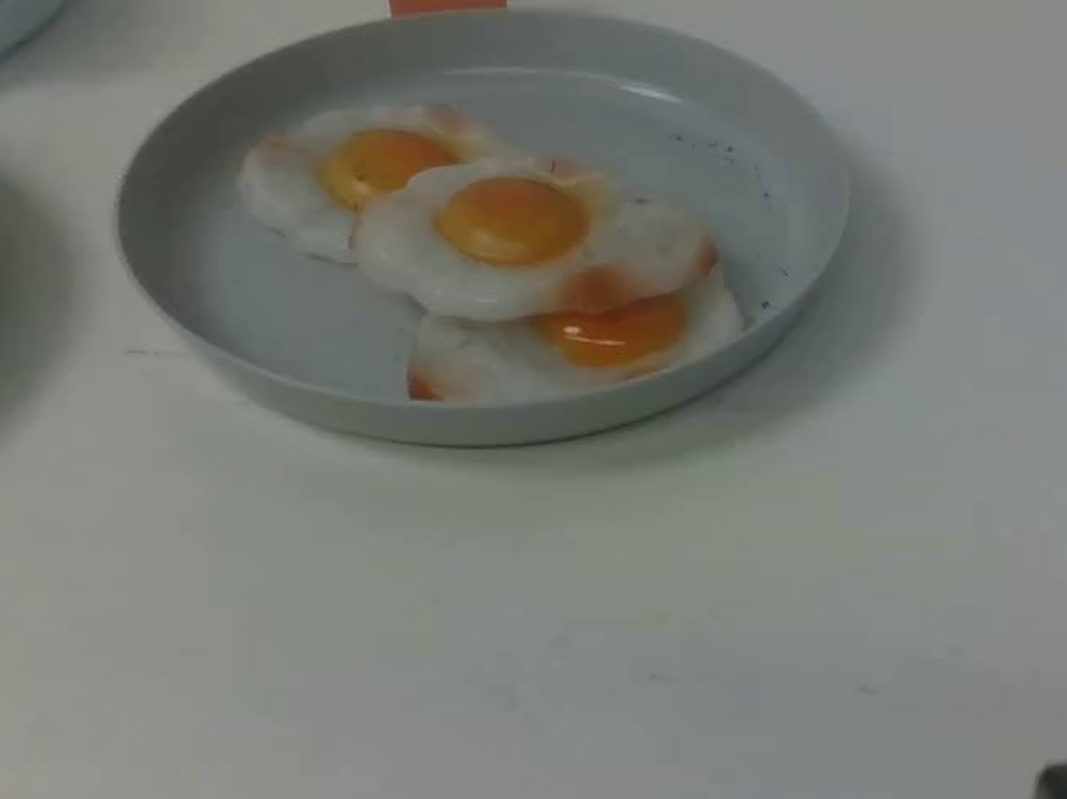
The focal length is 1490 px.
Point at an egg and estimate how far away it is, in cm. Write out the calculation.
Pixel: (516, 223)
Opposite edges: (352, 250), (696, 221)
Apparent size = sqrt((696 - 352)**2 + (250 - 221)**2) = 345 px
Real size ~ 8.8 cm
Distance = focal length * real size / apparent size = 1490 * 8.8 / 345 = 38.0 cm
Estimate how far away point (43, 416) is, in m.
0.352
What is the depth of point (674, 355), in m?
0.360
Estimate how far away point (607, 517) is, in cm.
32.9
